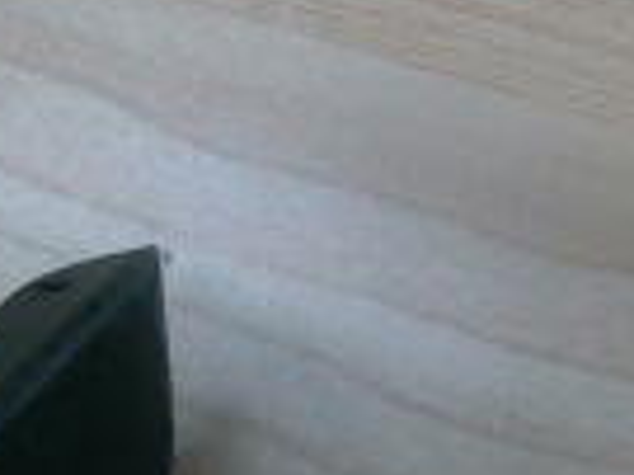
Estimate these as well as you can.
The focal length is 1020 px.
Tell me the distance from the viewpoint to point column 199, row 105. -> 5 in
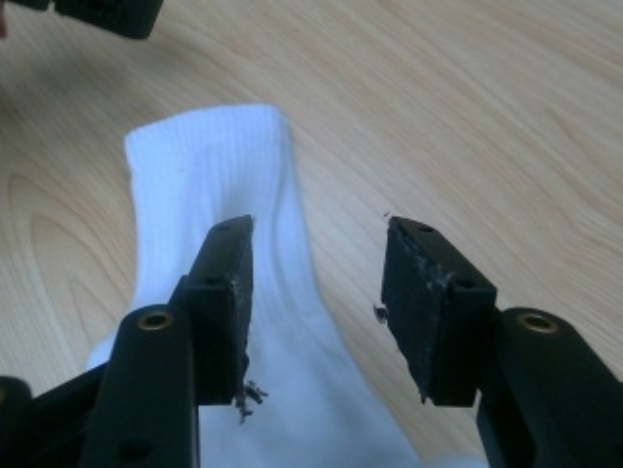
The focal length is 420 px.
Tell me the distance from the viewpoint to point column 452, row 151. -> 8 in
